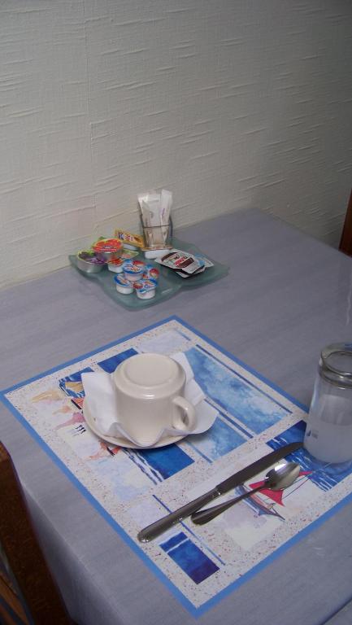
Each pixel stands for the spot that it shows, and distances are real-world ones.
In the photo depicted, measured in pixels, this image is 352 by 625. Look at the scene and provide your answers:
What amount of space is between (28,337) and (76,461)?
0.29 m

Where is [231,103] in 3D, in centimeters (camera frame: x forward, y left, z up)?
(129, -12, 46)

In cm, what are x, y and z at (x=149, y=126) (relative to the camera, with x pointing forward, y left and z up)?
(118, 5, 37)

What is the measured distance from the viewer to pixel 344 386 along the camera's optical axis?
0.71 metres

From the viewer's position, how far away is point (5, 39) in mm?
917

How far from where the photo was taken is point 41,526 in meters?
0.71

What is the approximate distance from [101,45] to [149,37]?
0.11m

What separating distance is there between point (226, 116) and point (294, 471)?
0.84 m

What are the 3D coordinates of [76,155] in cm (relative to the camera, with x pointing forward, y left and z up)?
(109, 18, 29)

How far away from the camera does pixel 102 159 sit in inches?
44.6

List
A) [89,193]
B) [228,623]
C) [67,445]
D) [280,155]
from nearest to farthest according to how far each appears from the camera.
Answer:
[228,623], [67,445], [89,193], [280,155]

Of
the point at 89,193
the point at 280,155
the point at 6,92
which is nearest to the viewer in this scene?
the point at 6,92

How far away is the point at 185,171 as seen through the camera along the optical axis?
129 centimetres

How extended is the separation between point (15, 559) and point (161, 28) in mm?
939

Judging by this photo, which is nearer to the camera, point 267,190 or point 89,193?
point 89,193

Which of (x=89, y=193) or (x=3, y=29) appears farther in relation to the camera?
(x=89, y=193)

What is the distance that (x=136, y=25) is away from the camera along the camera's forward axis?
1.05 meters

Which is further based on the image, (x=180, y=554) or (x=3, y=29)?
(x=3, y=29)

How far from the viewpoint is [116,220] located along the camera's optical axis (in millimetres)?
1224

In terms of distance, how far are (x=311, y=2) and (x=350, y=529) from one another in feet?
3.73

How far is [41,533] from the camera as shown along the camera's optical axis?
0.71 m

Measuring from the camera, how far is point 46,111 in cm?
101

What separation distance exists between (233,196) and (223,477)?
2.78 feet
